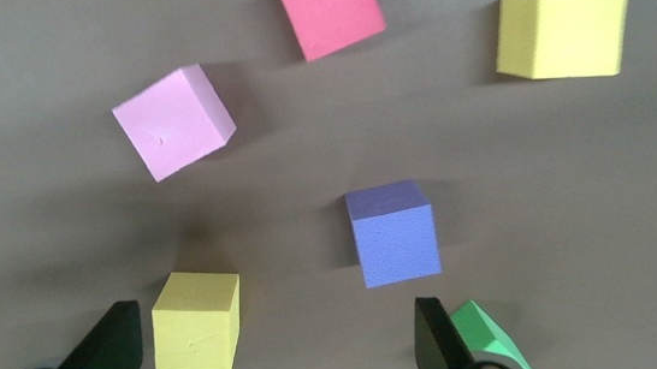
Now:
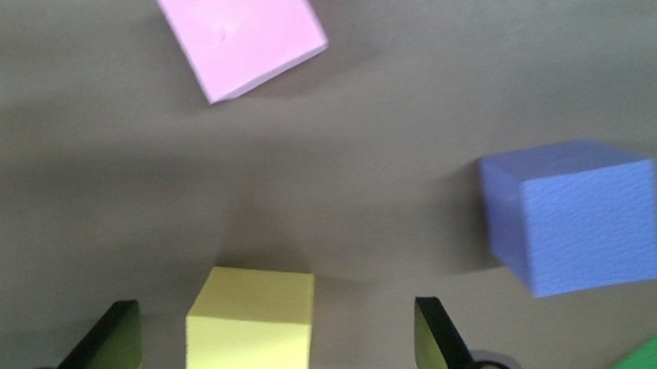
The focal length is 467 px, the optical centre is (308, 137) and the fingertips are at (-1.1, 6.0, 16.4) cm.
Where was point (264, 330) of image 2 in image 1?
[202, 316]
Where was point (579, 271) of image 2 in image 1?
[392, 271]
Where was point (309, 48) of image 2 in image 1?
[216, 147]
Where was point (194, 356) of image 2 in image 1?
[158, 334]
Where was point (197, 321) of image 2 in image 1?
[159, 313]
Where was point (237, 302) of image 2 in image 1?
[185, 298]
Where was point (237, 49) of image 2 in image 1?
[170, 150]
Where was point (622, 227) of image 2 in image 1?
[414, 245]
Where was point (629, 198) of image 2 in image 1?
[418, 228]
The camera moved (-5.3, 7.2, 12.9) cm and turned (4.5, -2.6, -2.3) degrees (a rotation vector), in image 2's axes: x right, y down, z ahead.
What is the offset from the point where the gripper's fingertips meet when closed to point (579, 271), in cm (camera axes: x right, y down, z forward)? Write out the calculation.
Same point in image 1: (392, 271)
Lens distortion: small
Corrected for the turn = (392, 271) rotated by (-4.5, 2.6, 2.3) degrees = (410, 317)
Shift in x = 410 − 579 = -169 px
Pixels from centre = 410 − 308 = 102 px
Depth = (focal length × move right − pixels from centre × move ahead) ÷ shift = (467 × (-5.3) − 102 × 12.9) ÷ (-169) = (-2475.1 − 1315.8) ÷ (-169) = -3790.9 ÷ (-169) = 22.4 cm
Right of the camera = (x − centre x) × depth ÷ focal length = (579 − 308) × 22.4 ÷ 467 = 13.0 cm
Down from the camera = (y − centre y) × depth ÷ focal length = (271 − 137) × 22.4 ÷ 467 = 6.4 cm
Offset = (right, down, depth) − fingertips = (13.0, 6.4, 22.4) − (-1.1, 6.0, 16.4) = (14.1, 0.4, 6.0) cm
Is that point where the fingertips would close? no
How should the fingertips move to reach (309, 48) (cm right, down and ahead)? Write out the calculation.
Same point in image 1: (216, 147)
Lens distortion: small
Corrected for the turn = (216, 147) rotated by (-4.5, 2.6, 2.3) degrees = (236, 180)
Shift in y = 180 − 48 = 132 px
Pixels from centre = 180 − 137 = 43 px
Depth = (focal length × move down − pixels from centre × move ahead) ÷ shift = (467 × 7.2 − 43 × 12.9) ÷ 132 = (3362.4 − 554.7) ÷ 132 = 2807.7 ÷ 132 = 21.3 cm
Right of the camera = (x − centre x) × depth ÷ focal length = (309 − 308) × 21.3 ÷ 467 = 0.0 cm
Down from the camera = (y − centre y) × depth ÷ focal length = (48 − 137) × 21.3 ÷ 467 = -4.1 cm
Offset = (right, down, depth) − fingertips = (0.0, -4.1, 21.3) − (-1.1, 6.0, 16.4) = (1.1, -10.1, 4.9) cm
Is that point where the fingertips would close? no
